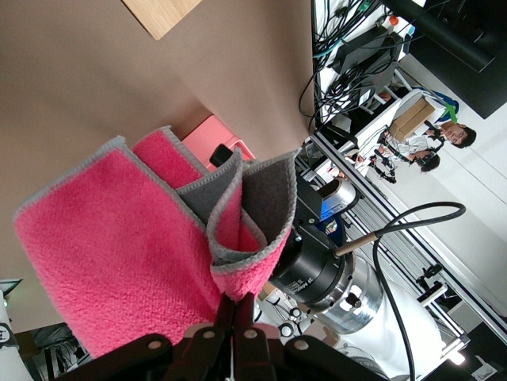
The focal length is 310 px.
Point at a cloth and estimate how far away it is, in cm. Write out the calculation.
Pixel: (136, 241)
Opposite edges: (51, 298), (287, 154)
Apparent size = sqrt((287 - 51)^2 + (298 - 154)^2) = 276 px
Physical size: about 16.1 cm
Depth = focal length * physical size / apparent size = 310 * 16.1 / 276 = 18.1 cm
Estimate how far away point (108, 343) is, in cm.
17.1
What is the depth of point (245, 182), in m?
0.199
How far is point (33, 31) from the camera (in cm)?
38.2
